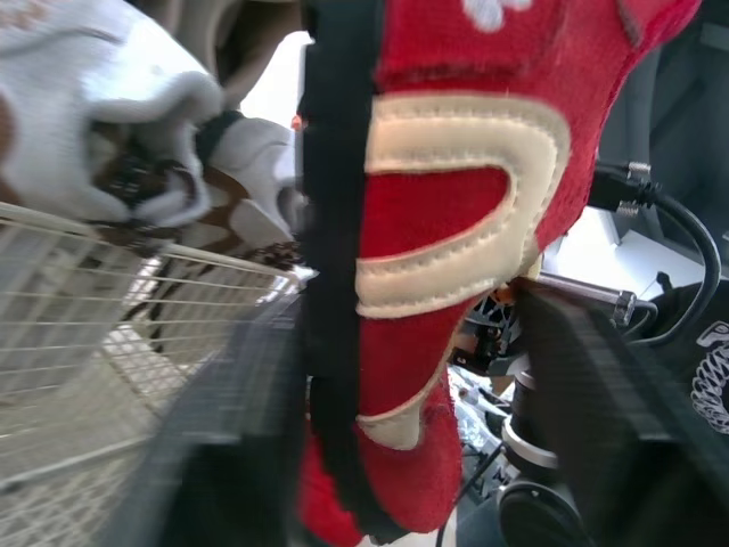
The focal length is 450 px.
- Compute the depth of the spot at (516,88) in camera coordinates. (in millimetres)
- About 65 mm
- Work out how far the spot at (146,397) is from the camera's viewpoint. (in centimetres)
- About 35.2 cm
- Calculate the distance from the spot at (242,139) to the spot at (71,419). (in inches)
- About 8.1 in
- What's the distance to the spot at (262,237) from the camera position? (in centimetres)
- About 29.1 cm
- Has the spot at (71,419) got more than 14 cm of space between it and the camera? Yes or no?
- Yes
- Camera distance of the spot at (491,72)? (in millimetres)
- About 63 mm
